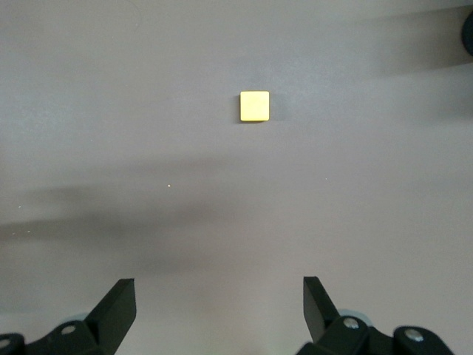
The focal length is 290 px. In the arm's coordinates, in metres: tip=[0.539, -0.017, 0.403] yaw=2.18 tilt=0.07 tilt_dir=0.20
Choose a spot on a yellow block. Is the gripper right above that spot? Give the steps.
Yellow block: at (253, 101)
Where the gripper would land: (236, 171)
Error right in the image ≈ 0.032 m
Error up in the image ≈ 0.129 m
Image right, in the arm's axes = (cos(yaw), sin(yaw)) = (cos(2.18), sin(2.18)) = (-0.572, 0.820)
Image up, in the arm's axes = (-sin(yaw), cos(yaw)) = (-0.820, -0.572)
Move = error right * image right + error up * image up = 0.032 * (-0.572, 0.820) + 0.129 * (-0.820, -0.572) = (-0.124, -0.048) m
Target = tip + move = (0.539, -0.017) + (-0.124, -0.048) = (0.415, -0.065) m
Length of the move = sqrt((-0.124)^2 + (-0.048)^2) = 0.133 m
Lined up (within 0.02 m)? 0.133 >= 0.02, so no
